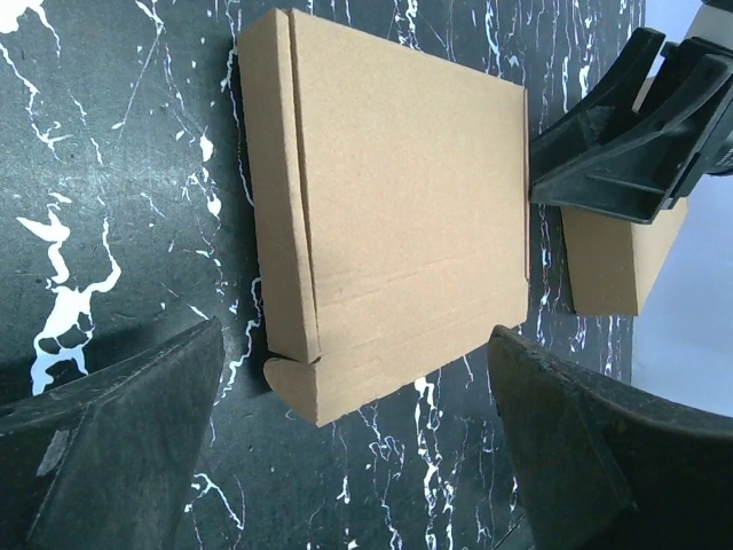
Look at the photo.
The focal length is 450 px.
Say the depth of the point at (545, 57). In cm, please. Digits only.
Answer: 38.9
Estimate depth: the point at (238, 297). In cm, please. Digits only.
Answer: 18.7
What's the straight distance from the point at (238, 297) over to the point at (267, 423), in cm? Digits only.
Answer: 6.0
The point at (201, 392) and the point at (310, 474): distance, in cm? Digits only.
Answer: 11.4
Check which of the point at (152, 469) and the point at (310, 474) is farther from the camera.
Answer: point at (310, 474)
